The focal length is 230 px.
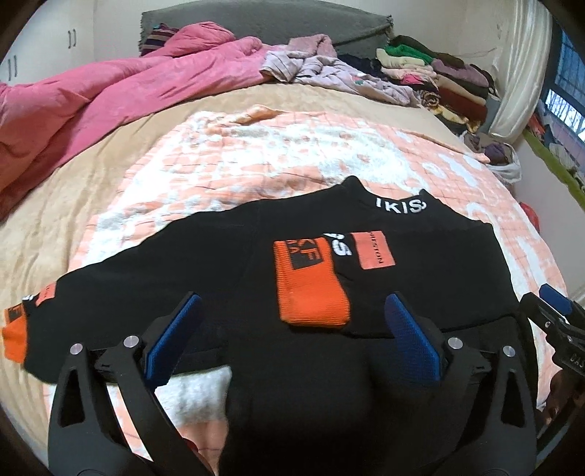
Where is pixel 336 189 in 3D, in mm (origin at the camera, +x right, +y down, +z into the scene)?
(55, -54, 273)

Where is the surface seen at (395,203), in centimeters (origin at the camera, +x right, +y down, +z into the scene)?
(14.1, -4.1, 28.4)

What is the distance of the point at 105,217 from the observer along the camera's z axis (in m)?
0.21

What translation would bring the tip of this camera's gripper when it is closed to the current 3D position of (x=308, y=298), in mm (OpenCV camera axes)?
(13, 17, 45)

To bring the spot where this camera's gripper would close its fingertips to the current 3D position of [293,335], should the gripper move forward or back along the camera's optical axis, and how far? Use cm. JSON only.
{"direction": "forward", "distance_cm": 3.2}

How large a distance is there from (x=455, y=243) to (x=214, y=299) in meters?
0.30

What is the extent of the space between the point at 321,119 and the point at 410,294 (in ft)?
1.41

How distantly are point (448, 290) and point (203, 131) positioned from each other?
469 millimetres

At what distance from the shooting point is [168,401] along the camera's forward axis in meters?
0.12

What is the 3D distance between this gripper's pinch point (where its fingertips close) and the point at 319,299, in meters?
0.05

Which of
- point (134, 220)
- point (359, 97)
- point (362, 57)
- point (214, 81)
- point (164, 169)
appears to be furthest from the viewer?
point (362, 57)

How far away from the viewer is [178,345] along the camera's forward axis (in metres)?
0.08

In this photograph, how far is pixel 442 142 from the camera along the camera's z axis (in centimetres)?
55.6

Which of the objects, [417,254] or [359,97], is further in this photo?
[359,97]

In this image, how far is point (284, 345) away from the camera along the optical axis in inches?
6.14

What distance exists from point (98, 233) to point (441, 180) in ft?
1.93

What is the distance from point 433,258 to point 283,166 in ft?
0.81

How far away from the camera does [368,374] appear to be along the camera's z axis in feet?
0.48

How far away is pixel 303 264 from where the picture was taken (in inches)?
7.89

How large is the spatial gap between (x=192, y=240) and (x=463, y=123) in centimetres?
193.4

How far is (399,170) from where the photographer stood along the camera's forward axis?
371mm

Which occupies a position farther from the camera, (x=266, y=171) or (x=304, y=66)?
(x=304, y=66)

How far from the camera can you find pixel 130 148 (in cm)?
37.0

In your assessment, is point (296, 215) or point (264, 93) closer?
point (296, 215)

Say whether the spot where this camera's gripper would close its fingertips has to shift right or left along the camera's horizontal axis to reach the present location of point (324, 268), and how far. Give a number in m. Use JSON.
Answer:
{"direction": "right", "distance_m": 0.029}

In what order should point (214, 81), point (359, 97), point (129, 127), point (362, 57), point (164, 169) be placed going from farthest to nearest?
1. point (362, 57)
2. point (359, 97)
3. point (214, 81)
4. point (129, 127)
5. point (164, 169)

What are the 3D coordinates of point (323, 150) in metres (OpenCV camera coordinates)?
(0.055, -0.145, 0.373)
